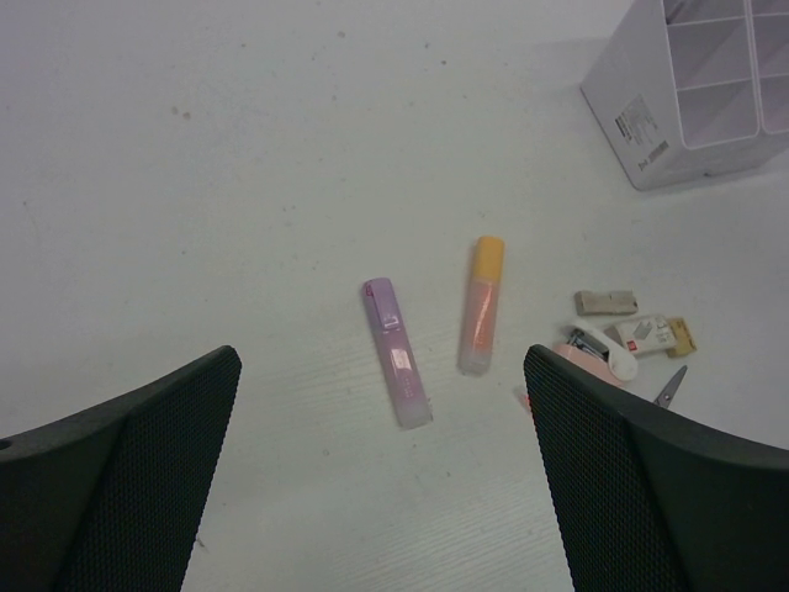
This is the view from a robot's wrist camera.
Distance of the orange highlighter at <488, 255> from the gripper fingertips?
0.276 m
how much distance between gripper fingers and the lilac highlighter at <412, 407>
0.217 m
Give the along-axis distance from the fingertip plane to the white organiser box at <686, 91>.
0.338 m
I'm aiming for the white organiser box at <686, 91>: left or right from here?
Right
